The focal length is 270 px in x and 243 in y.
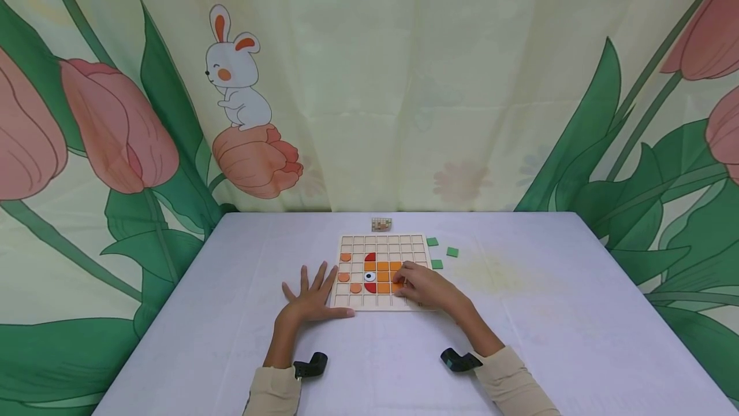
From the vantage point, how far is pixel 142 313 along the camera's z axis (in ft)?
1.771

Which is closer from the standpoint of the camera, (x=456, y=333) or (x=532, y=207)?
(x=456, y=333)

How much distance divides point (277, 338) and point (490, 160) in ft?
2.007

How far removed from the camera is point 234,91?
1.860 feet

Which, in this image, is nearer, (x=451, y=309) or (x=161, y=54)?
(x=451, y=309)

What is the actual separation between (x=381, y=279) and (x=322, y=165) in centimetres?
33.0

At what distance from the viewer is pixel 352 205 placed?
0.774 m

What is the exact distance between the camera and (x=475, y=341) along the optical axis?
433mm

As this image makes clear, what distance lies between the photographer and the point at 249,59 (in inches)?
20.75

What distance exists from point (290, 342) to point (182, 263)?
0.377m

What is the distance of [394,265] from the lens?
627 millimetres

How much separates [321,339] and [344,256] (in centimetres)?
20.5

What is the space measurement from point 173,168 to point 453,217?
2.342 ft

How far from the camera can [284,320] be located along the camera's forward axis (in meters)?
0.466

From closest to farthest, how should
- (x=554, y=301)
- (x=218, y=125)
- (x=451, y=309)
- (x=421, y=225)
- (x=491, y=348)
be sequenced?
(x=491, y=348), (x=451, y=309), (x=554, y=301), (x=218, y=125), (x=421, y=225)

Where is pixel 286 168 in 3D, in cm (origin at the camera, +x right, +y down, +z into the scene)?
(-21.3, -11.7, 72.2)

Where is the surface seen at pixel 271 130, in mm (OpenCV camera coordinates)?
(-224, -205, 639)

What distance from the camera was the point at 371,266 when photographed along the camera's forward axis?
0.628 meters

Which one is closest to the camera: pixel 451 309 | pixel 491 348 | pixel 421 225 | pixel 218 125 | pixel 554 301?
pixel 491 348

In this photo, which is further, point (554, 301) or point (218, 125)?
point (218, 125)

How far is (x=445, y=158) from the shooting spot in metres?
0.652

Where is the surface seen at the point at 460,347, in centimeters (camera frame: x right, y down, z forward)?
(17.0, 27.6, 48.4)

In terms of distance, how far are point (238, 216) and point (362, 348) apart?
551 mm
